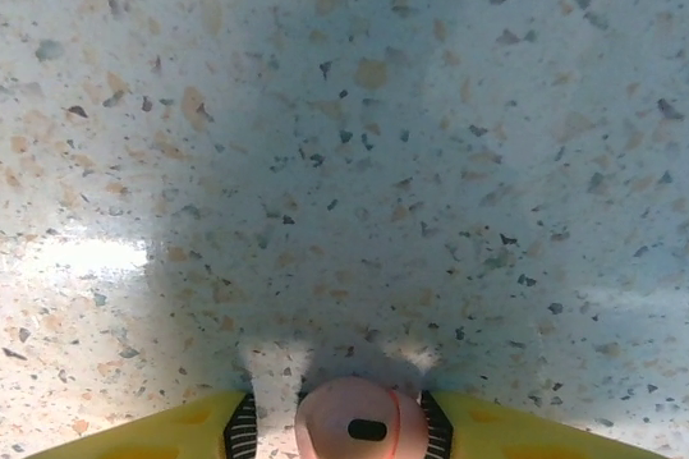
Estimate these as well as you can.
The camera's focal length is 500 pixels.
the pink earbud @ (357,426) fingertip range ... 14 millimeters
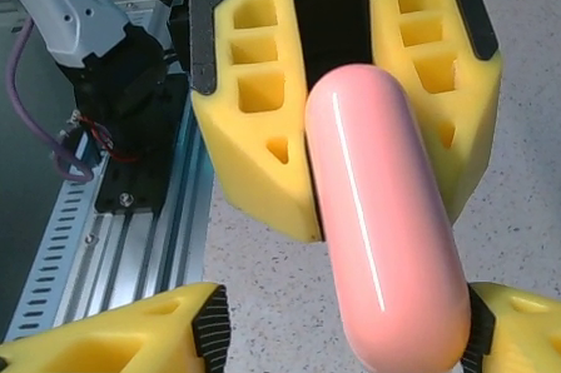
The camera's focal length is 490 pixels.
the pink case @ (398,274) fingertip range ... 25 millimeters
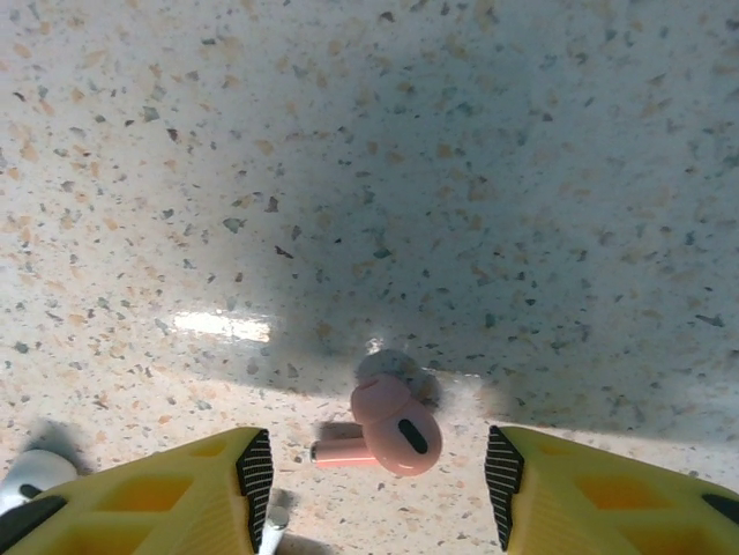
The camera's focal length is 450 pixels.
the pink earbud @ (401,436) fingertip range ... 6 millimeters
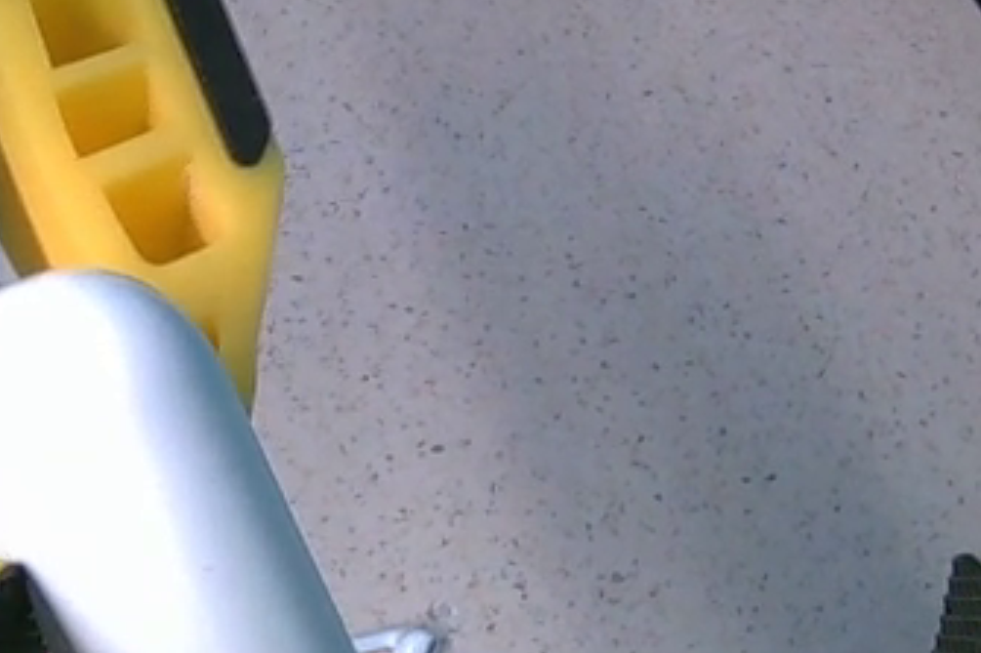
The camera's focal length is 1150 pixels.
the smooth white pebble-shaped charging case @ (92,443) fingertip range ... 36 millimeters
